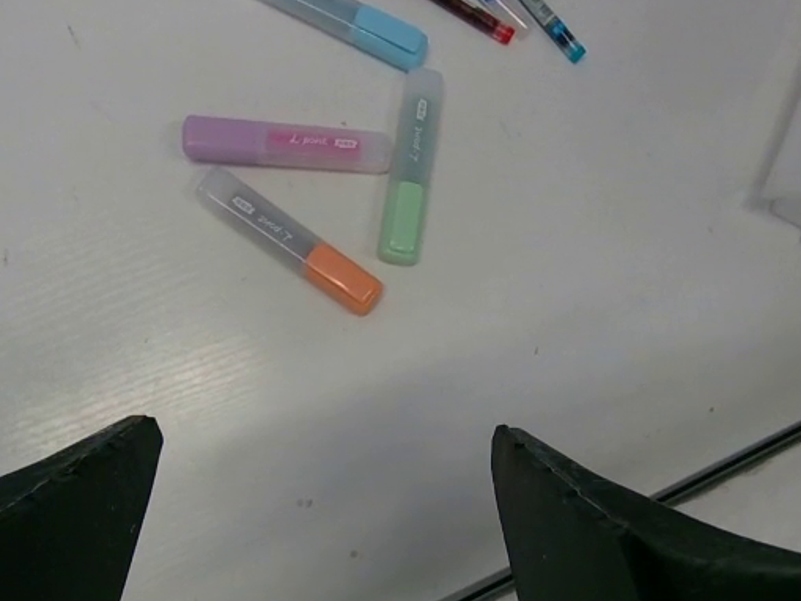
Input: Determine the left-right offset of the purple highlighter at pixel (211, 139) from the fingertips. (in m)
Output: 0.070 meters left
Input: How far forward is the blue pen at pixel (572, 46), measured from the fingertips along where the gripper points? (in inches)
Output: 12.5 inches
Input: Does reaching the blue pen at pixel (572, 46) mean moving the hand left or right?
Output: Right
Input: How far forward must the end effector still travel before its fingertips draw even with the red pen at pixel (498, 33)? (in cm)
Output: 32.0 centimeters
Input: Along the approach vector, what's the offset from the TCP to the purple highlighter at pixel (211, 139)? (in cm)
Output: 22.9 centimeters
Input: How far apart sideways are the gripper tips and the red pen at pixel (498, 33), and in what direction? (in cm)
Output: 9.7 centimeters right
